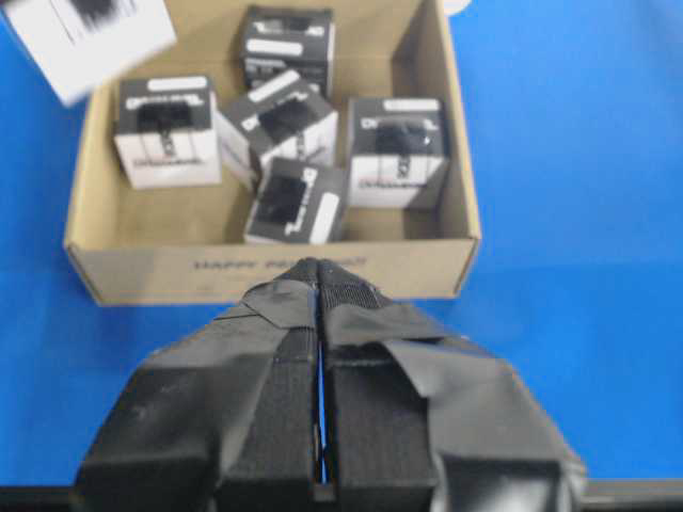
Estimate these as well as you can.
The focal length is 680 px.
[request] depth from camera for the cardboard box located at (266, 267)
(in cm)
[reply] 36.0
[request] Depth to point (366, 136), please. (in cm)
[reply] 39.3
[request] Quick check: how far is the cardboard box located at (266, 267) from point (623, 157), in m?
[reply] 0.257
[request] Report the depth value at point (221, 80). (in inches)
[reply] 18.7
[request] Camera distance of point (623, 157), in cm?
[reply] 45.1
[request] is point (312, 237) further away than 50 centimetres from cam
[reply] No
